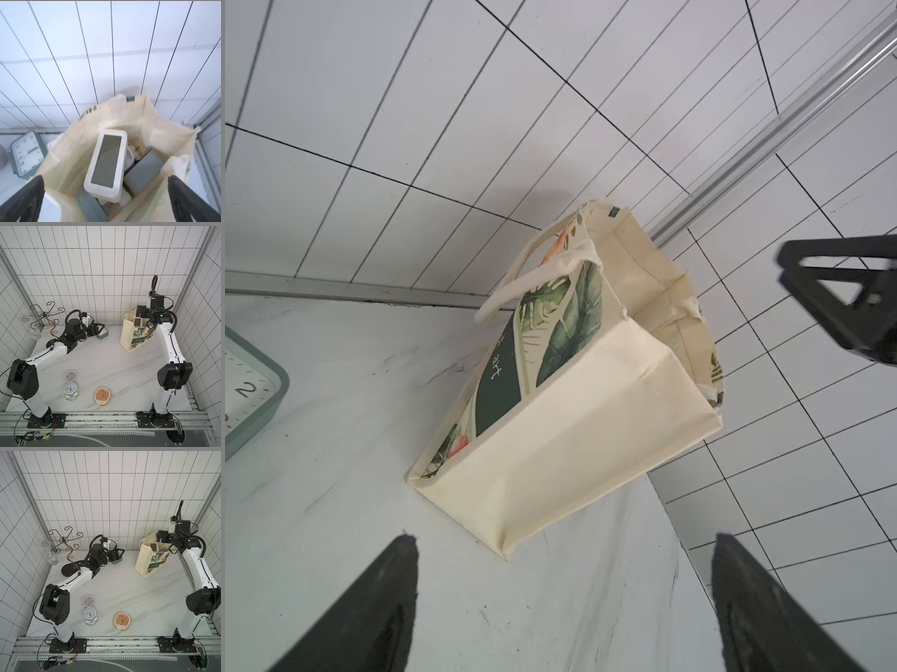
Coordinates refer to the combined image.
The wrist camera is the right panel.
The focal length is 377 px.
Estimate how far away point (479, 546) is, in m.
0.375
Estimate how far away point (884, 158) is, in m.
0.514
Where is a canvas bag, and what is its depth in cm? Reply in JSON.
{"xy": [582, 431], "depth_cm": 31.5}
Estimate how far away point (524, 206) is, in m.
0.485
